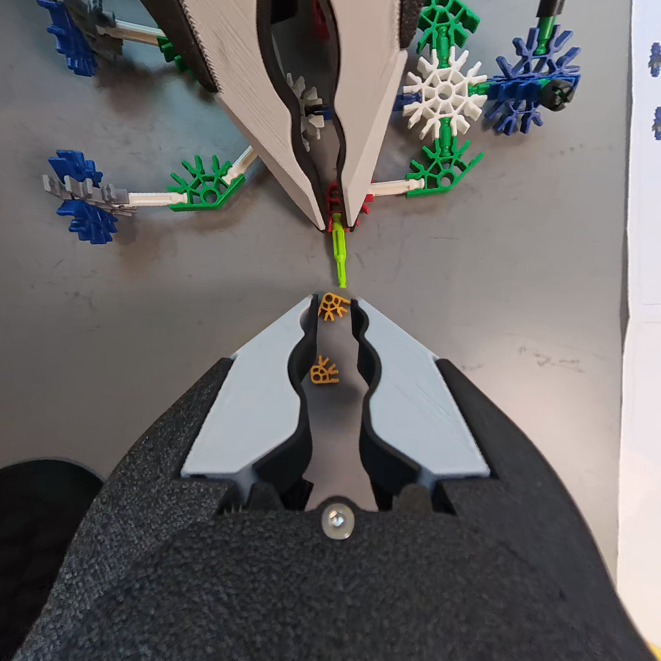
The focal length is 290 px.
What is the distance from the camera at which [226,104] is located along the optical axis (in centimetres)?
10.3

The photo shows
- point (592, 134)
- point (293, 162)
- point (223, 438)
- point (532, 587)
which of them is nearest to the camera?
point (532, 587)

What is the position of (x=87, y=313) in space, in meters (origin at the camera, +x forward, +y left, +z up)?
(0.159, 0.128, 0.009)

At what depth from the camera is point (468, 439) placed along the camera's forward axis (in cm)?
7.0

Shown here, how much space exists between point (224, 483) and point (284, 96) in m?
0.121

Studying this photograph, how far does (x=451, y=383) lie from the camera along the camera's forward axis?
8.5 centimetres

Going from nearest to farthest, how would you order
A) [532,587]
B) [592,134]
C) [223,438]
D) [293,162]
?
[532,587], [223,438], [293,162], [592,134]

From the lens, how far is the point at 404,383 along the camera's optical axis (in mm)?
86

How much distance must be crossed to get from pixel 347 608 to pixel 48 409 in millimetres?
194

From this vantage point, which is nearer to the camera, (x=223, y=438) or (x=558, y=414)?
(x=223, y=438)

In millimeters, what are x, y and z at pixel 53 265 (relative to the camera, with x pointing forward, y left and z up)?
(158, 144, 34)

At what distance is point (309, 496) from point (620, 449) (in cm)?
17.1

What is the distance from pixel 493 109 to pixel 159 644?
0.686 feet

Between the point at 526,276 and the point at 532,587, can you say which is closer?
the point at 532,587

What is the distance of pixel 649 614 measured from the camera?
158mm

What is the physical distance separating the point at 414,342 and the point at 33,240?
7.82 inches

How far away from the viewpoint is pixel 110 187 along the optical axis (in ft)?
0.422

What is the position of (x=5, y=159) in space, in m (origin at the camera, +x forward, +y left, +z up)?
(0.156, 0.166, 0.087)

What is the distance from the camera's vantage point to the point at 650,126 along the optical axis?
147 millimetres

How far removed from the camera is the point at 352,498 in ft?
0.525

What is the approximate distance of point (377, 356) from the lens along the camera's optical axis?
9.7 centimetres

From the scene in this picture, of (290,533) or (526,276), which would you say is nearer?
(290,533)

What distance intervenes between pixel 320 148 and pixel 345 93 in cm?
5.6
